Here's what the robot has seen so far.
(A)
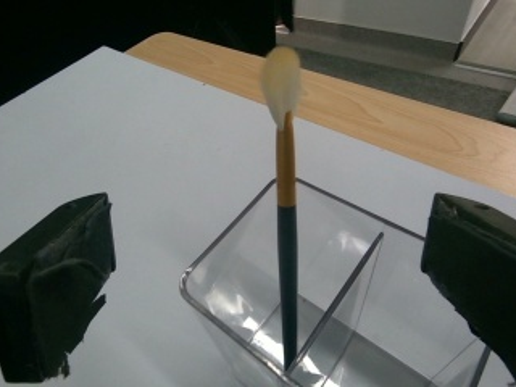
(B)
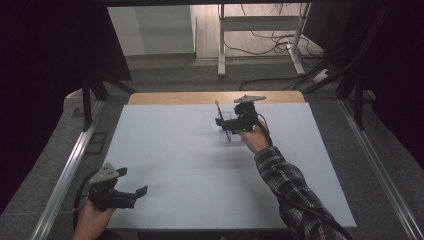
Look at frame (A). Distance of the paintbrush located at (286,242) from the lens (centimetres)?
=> 13.7cm
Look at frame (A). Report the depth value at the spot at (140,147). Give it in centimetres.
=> 31.9cm
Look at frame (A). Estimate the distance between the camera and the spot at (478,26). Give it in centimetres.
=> 158.5cm
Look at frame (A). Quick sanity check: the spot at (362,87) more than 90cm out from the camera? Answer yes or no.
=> No
